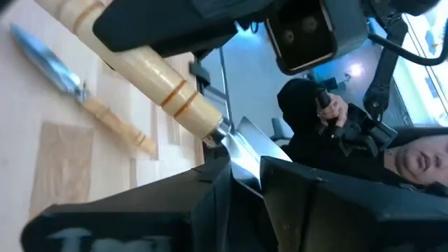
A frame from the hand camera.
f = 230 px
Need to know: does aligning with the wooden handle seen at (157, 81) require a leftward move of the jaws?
Yes.
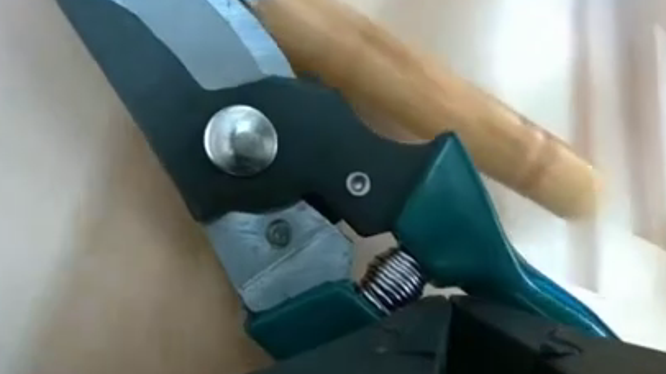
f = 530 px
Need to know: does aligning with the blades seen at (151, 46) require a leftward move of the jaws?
Yes.
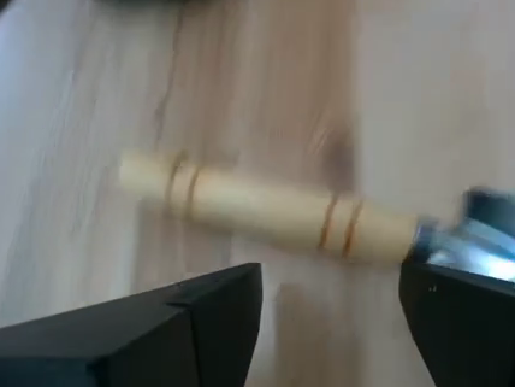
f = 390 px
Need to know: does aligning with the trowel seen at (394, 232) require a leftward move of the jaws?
No.
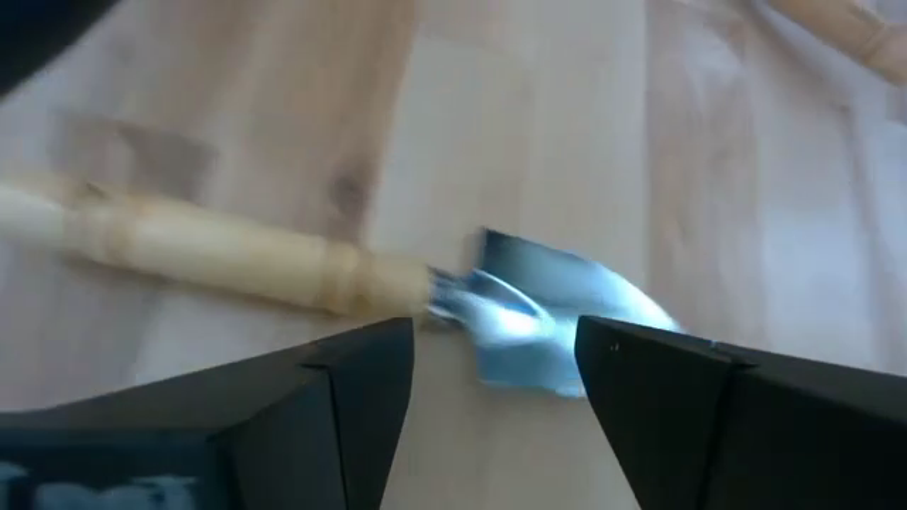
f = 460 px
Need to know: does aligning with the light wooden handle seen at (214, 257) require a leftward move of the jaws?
Yes.
